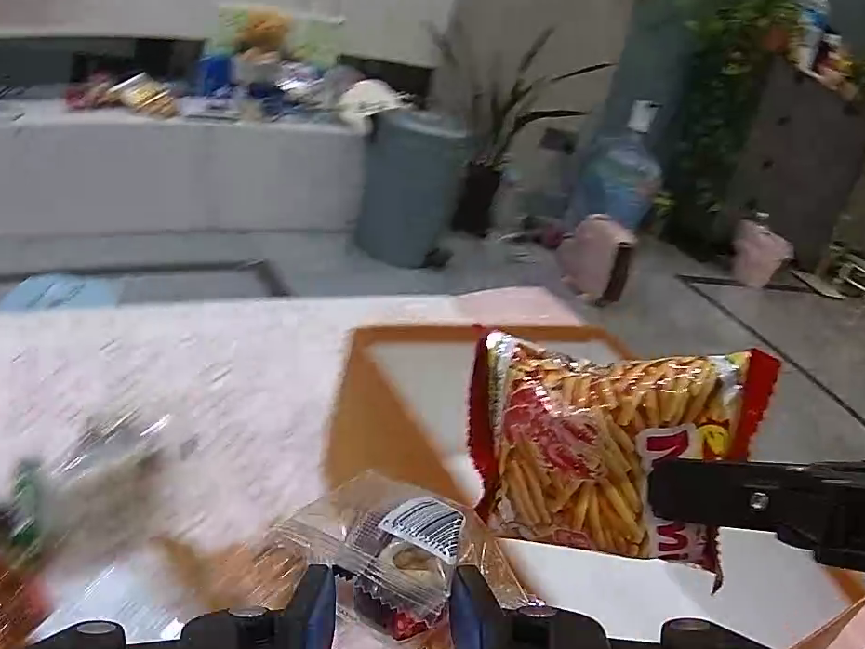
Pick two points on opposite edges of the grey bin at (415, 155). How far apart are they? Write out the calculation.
Real size ≈ 24.8 cm
Edges: (365, 178), (456, 199)
Apparent size = √((456 - 365)² + (199 - 178)²) = 93 px
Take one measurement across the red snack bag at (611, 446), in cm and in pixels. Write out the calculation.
Real size ≈ 5.6 cm
Edges: (592, 549), (627, 361)
Apparent size = √((627 - 592)² + (549 - 361)²) = 191 px
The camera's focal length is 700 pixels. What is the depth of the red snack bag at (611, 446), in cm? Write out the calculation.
Distance from the camera = focal length · real size / apparent size = 700 · 5.6 / 191 = 20.5 cm
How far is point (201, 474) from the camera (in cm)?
45.3
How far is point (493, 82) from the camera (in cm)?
205.0
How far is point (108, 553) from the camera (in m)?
0.363
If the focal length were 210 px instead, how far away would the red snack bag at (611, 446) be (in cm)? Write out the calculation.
Distance from the camera = focal length · real size / apparent size = 210 · 5.6 / 191 = 6.2 cm
